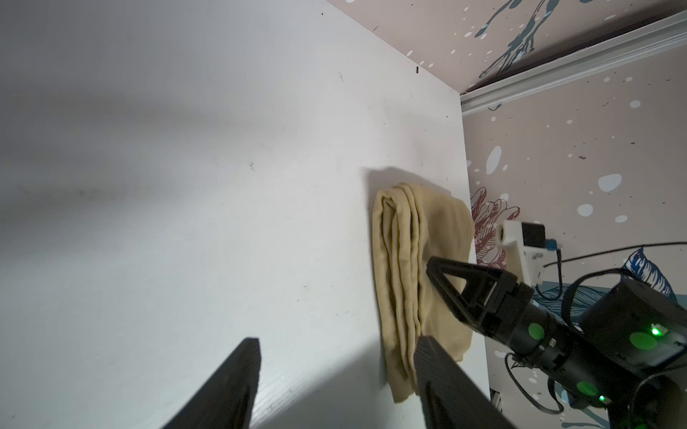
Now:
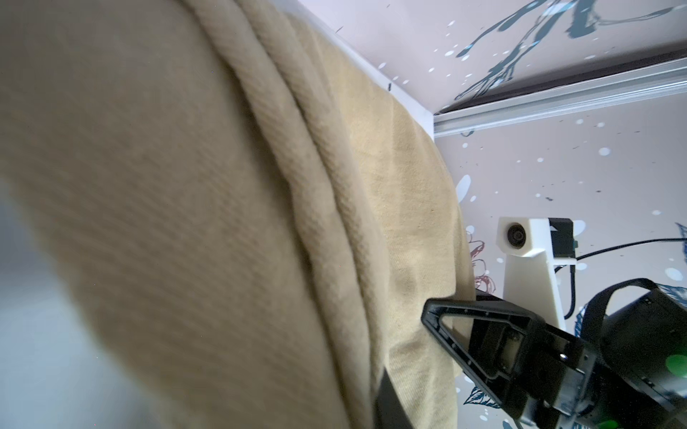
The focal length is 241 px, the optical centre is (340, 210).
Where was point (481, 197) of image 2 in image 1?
[513, 165]
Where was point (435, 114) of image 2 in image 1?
[461, 93]
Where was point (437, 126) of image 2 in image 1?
[464, 104]
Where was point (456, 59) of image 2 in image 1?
[475, 39]
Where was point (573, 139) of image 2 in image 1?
[601, 98]
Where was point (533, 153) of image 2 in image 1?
[562, 116]
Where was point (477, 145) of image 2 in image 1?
[505, 117]
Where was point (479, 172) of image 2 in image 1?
[509, 141]
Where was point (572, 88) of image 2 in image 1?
[594, 48]
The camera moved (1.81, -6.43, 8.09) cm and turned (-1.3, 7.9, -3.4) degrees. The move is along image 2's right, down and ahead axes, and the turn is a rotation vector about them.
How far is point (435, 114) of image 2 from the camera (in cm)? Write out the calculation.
Match in image 1: (461, 93)
Lens distortion: small, but non-square pixels can throw off triangulation
Estimated depth ≈ 55.5 cm
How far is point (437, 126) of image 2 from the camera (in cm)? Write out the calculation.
Match in image 1: (464, 104)
Lens distortion: small, but non-square pixels can throw off triangulation
Estimated depth ≈ 55.7 cm
